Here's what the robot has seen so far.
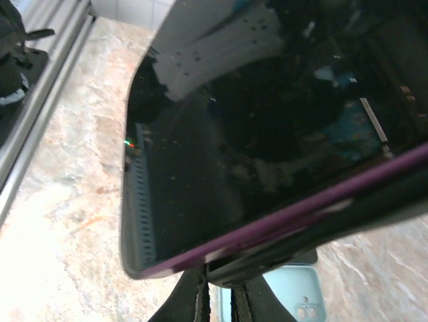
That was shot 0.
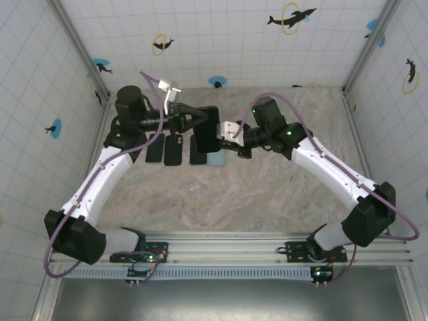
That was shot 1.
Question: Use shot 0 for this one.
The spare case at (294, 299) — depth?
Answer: The depth is 14.0 inches.

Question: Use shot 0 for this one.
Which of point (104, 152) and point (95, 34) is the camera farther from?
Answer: Point (95, 34), it's more distant.

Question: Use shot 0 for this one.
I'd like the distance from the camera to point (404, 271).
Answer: Depth: 16.8 inches.

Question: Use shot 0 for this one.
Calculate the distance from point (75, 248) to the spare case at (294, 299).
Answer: Roughly 11.5 inches in a straight line.

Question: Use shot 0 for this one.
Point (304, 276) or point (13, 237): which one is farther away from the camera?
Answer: My answer is point (304, 276).

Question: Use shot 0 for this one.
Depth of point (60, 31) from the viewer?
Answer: That's 19.4 inches.

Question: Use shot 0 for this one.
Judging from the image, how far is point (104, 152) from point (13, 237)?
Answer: Close to 6.0 inches.

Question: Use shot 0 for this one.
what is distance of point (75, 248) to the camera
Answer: Somewhere near 12.4 inches.

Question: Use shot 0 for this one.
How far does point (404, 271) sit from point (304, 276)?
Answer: My estimate is 7.6 inches.

